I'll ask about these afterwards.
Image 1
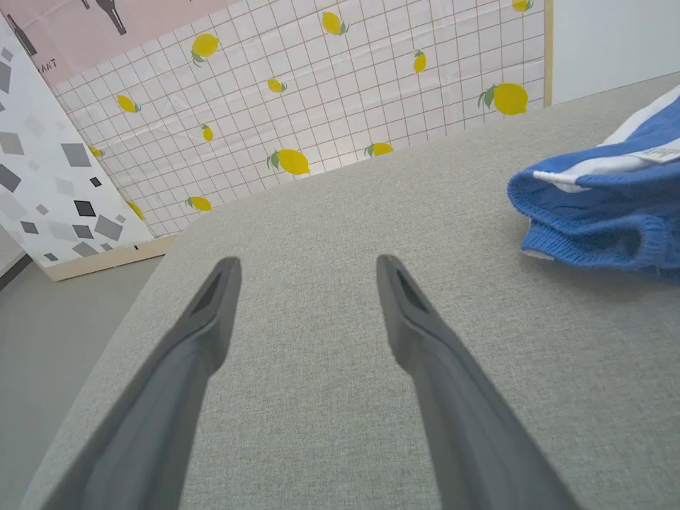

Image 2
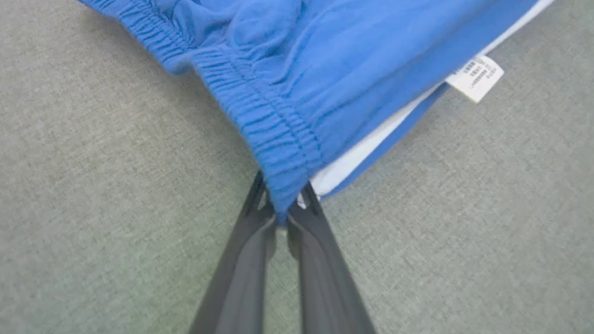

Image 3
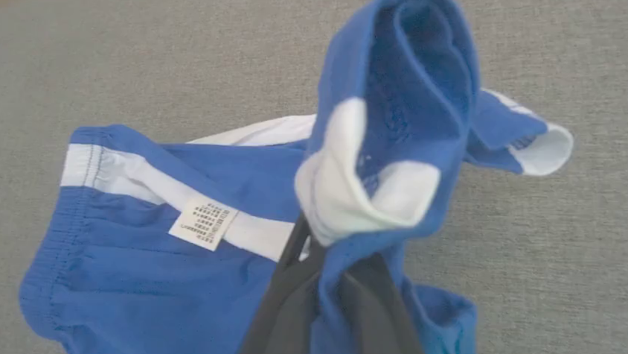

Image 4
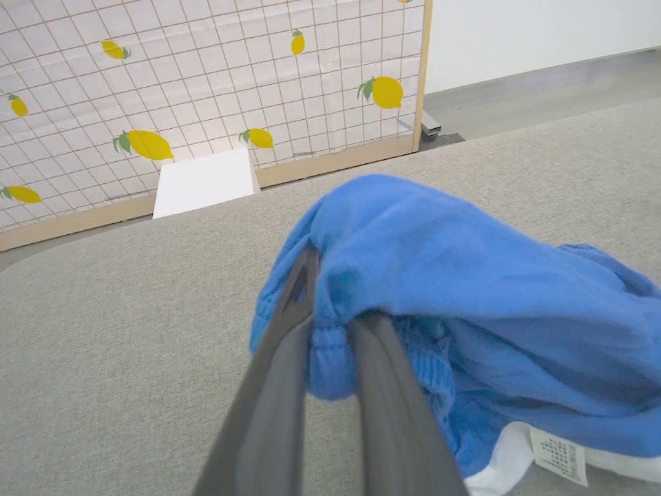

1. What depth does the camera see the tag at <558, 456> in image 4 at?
17.5 centimetres
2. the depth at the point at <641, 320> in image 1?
21.0 centimetres
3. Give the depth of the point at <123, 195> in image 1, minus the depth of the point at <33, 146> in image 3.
71.5 centimetres
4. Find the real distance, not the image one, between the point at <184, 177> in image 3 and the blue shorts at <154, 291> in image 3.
6.1 centimetres
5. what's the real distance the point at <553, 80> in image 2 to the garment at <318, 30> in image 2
17.2 centimetres
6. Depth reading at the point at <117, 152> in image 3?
21.4 centimetres
